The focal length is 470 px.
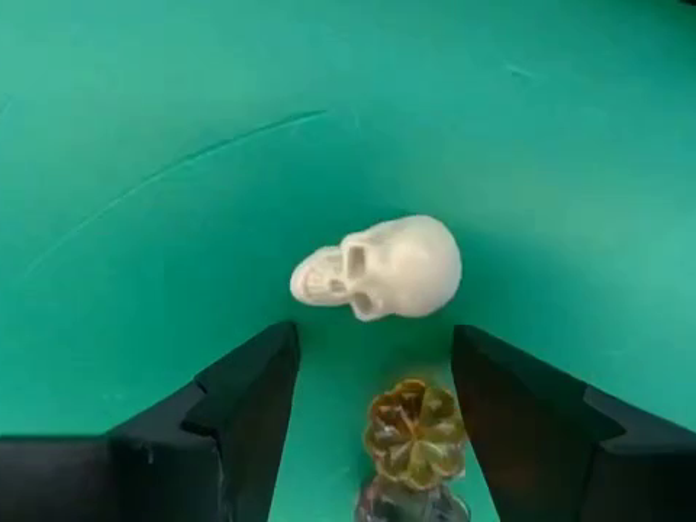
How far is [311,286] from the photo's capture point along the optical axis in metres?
0.099

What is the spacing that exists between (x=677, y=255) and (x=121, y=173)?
0.120 m

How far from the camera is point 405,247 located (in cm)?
9.5

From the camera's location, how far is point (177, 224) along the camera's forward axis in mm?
102

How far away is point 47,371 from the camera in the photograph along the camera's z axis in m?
0.107

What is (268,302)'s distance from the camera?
104 millimetres

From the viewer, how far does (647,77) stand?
0.315ft

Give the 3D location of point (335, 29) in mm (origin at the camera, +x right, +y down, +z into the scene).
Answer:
(-3, -47, 95)

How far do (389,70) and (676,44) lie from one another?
57mm

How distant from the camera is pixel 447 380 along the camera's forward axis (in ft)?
0.351

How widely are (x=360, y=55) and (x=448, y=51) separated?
1.8cm

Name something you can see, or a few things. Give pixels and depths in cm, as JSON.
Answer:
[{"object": "orange pumpkin trinket", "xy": [413, 429], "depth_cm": 10.3}, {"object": "cream-white skull", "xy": [383, 268], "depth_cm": 9.5}]

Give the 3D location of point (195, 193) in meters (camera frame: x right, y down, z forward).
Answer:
(-0.033, -0.015, 0.101)

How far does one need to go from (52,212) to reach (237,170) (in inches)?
1.68

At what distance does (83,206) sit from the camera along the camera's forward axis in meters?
0.101
